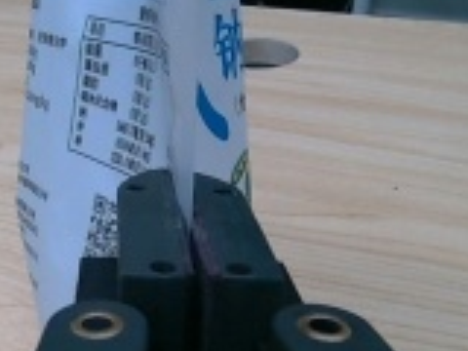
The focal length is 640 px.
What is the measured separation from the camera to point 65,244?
0.138m

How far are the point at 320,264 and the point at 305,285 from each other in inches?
0.50

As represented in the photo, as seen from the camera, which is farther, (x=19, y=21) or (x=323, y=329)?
(x=19, y=21)

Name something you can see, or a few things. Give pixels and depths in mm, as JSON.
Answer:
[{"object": "upright white pouch", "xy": [132, 42], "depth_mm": 118}]

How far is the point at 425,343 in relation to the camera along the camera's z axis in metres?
0.208

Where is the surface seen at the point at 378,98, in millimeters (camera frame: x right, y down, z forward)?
(73, -40, 351)

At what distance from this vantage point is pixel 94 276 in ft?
0.296

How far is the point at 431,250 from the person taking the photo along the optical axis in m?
0.247

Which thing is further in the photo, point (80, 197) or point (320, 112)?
point (320, 112)

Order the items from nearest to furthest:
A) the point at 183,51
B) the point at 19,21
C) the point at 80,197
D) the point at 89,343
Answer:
the point at 89,343
the point at 183,51
the point at 80,197
the point at 19,21

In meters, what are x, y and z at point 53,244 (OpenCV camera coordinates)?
(-0.041, 0.016, 0.141)

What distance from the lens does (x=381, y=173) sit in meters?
0.290

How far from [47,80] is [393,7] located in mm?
1556

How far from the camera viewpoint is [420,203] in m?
0.272

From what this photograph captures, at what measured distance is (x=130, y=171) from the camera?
12.2 cm

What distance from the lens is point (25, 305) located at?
21.2 centimetres

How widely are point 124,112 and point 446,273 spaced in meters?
0.155

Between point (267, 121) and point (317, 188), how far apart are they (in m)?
0.063
